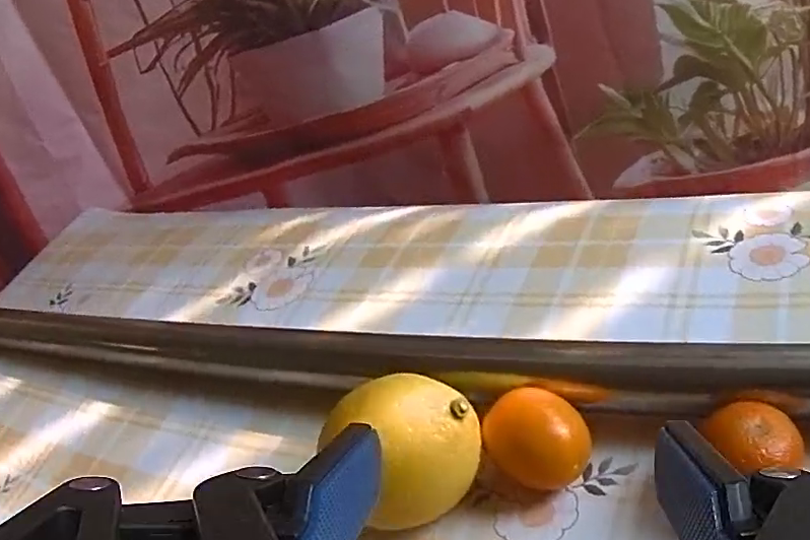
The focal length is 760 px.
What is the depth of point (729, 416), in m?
0.238
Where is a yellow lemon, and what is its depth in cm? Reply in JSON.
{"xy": [424, 421], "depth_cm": 24.4}
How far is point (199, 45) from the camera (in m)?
0.604
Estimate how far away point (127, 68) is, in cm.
59.4
